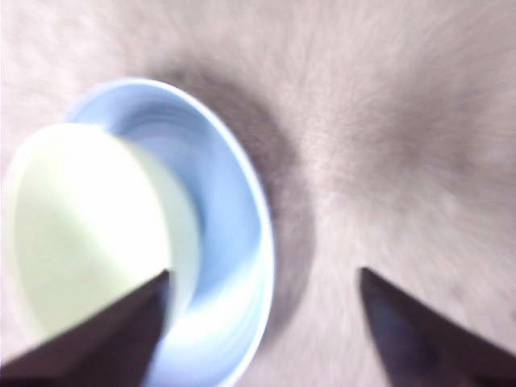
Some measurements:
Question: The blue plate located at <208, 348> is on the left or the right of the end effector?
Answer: My answer: left.

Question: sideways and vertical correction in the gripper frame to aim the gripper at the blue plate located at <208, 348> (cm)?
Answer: It's 3.4 centimeters to the left and 9.2 centimeters down in the gripper's frame.

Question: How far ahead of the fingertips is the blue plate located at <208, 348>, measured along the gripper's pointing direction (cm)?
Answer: 6.3 centimeters along the approach axis.

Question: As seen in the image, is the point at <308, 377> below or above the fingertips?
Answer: The point at <308, 377> appears below the fingertips in the image.

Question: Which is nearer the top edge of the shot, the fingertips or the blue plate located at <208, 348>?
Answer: The fingertips are closer to the top edge than the blue plate located at <208, 348>.

